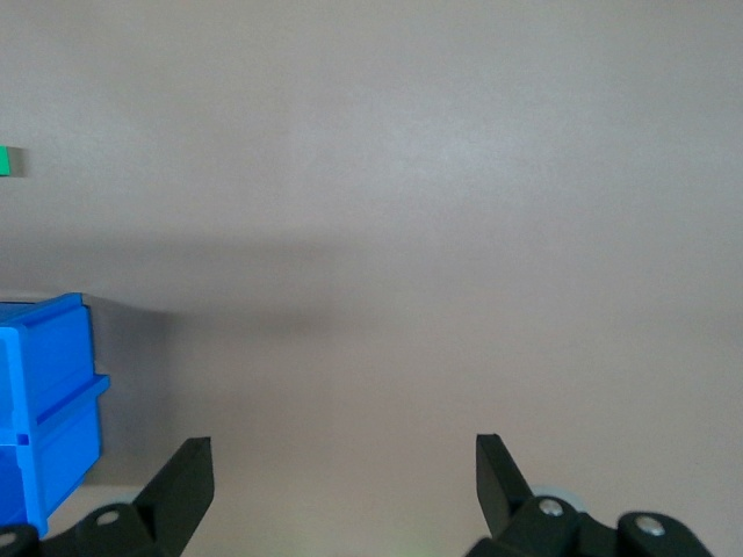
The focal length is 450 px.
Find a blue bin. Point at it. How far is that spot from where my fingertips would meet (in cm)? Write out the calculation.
Where the fingertips would meet: pixel (344, 443), depth ≈ 16.4 cm
Blue bin: pixel (50, 383), depth ≈ 51.7 cm
Forward = object depth − fingertip depth = 51.7 − 16.4 = 35.3 cm
Right of the fingertips ≈ -36.5 cm
Down from the fingertips ≈ 6.0 cm
Distance = √(forward² + right² + down²) = √(35.3² + (-36.5)² + 6.0²) = 51.1 cm
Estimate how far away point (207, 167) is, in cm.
56.0
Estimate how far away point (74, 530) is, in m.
0.101
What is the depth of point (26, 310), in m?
0.511
